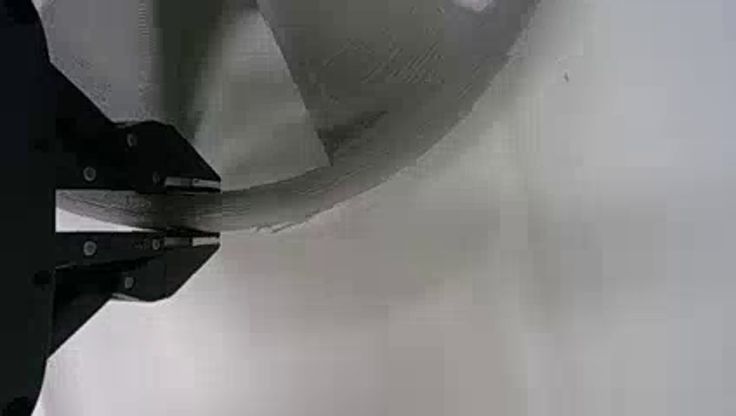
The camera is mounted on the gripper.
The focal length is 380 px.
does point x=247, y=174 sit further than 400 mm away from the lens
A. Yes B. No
B. No
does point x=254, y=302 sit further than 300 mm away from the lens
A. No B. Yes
A. No
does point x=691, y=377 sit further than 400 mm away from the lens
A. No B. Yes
A. No
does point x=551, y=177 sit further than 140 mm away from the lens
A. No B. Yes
B. Yes
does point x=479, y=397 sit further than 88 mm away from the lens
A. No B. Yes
B. Yes
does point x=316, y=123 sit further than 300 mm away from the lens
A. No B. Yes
A. No
